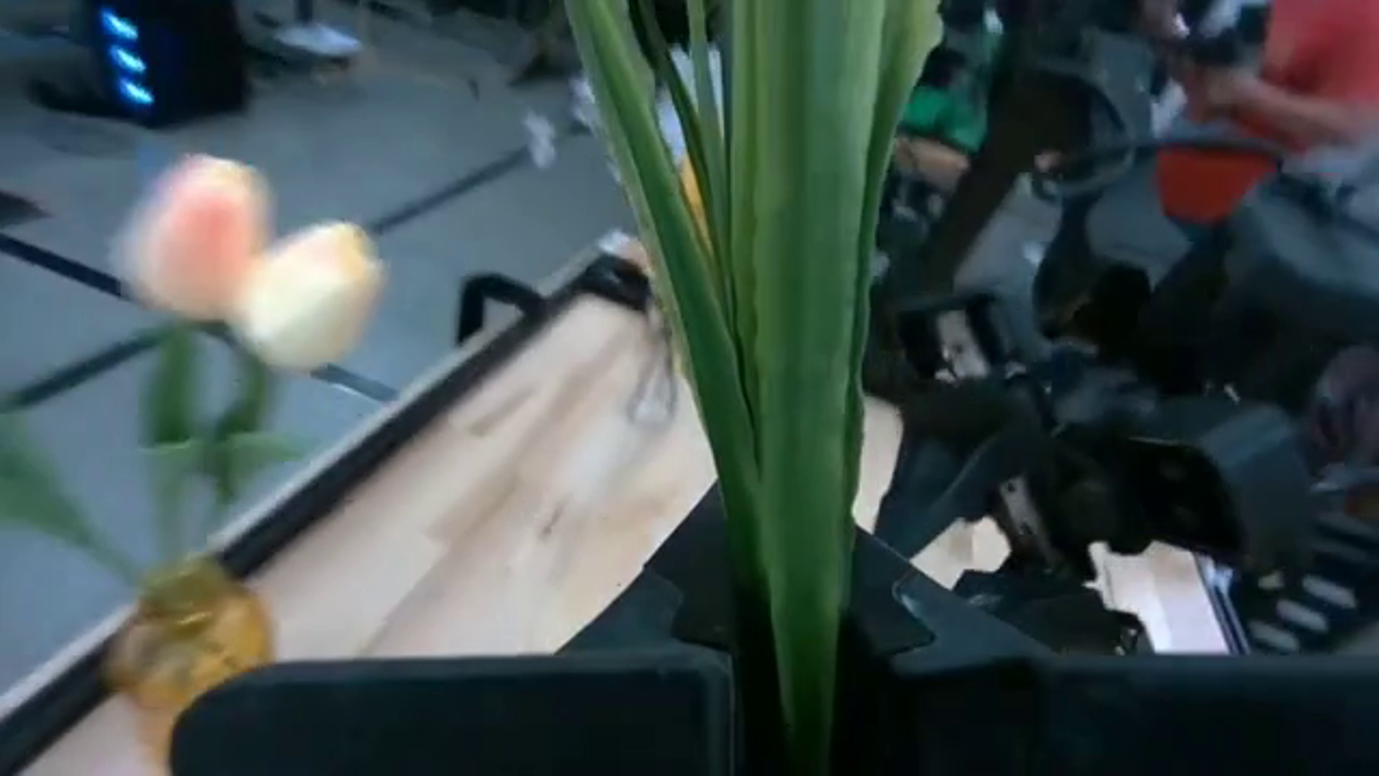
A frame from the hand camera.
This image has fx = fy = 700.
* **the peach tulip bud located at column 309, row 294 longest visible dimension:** 46 mm
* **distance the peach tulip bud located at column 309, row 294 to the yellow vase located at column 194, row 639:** 216 mm
